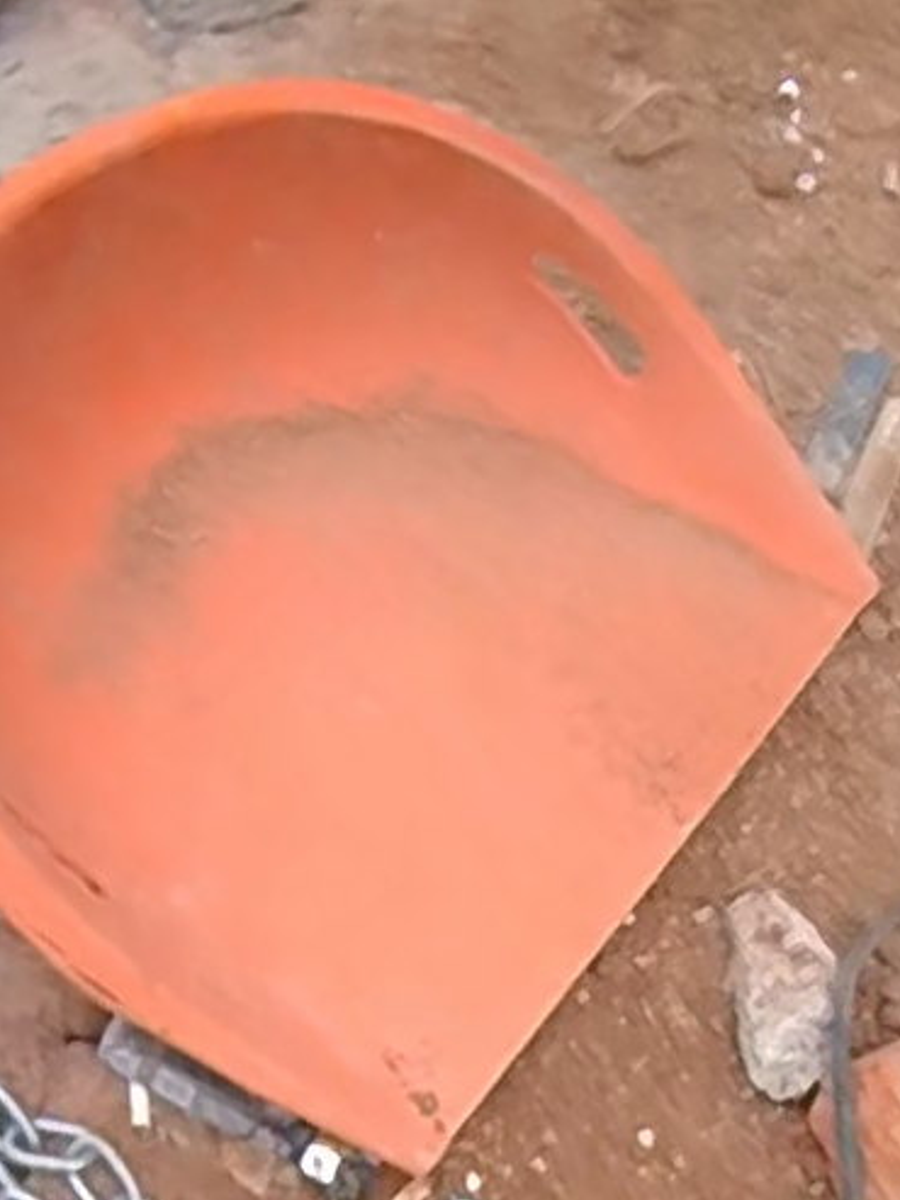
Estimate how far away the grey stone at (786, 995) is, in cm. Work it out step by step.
Edges: (776, 889), (790, 1103)
Physical size ~ 9.1 cm
Size in the image = sqrt((790 - 776)**2 + (1103 - 889)**2) = 214 px
Focal length ~ 1380 px
Depth = focal length * physical size / size in the image = 1380 * 9.1 / 214 = 58.7 cm
